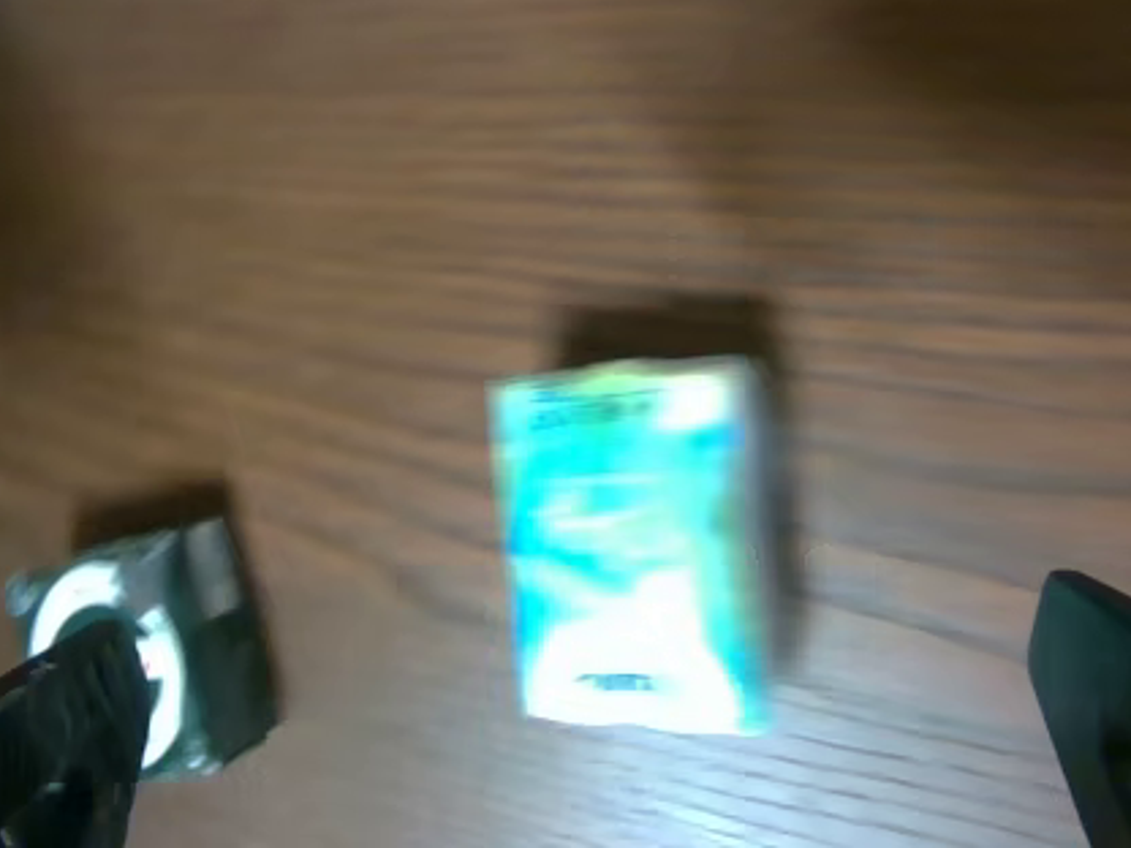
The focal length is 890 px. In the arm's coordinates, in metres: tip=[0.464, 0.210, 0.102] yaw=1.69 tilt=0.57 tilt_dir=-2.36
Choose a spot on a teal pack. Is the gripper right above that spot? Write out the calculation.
Teal pack: pixel (632, 544)
Going straight down, the gripper lands at: (713, 545)
Error right in the image ≈ -0.015 m
Error up in the image ≈ -0.001 m
Image right, in the arm's axes = (cos(yaw), sin(yaw)) = (cos(1.69), sin(1.69)) = (-0.119, 0.993)
Image up, in the arm's axes = (-sin(yaw), cos(yaw)) = (-0.993, -0.119)
Move = error right × image right + error up × image up = -0.015 × (-0.119, 0.993) + (-0.001) × (-0.993, -0.119) = (0.003, -0.015) m
New position = tip + move = (0.464, 0.210) + (0.003, -0.015) = (0.467, 0.195) m
Length of the move = √(0.003² + (-0.015)²) = 0.015 m
Lined up (within 0.02 m)? 0.015 < 0.02, so yes
